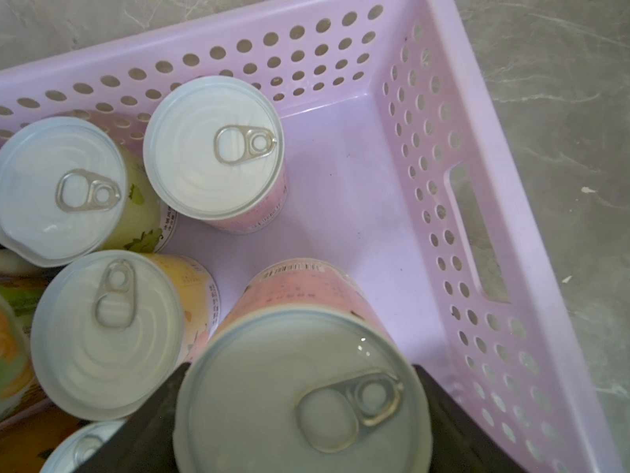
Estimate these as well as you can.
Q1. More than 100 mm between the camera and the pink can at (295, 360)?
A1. no

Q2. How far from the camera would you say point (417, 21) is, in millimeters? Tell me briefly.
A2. Looks like 142 mm.

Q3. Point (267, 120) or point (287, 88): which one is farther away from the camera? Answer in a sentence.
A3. Point (287, 88) is further.

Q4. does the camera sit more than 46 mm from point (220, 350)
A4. yes

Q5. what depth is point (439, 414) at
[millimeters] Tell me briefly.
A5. Maybe 75 mm.

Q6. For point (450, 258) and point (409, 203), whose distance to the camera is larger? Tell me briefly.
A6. Probably point (409, 203).

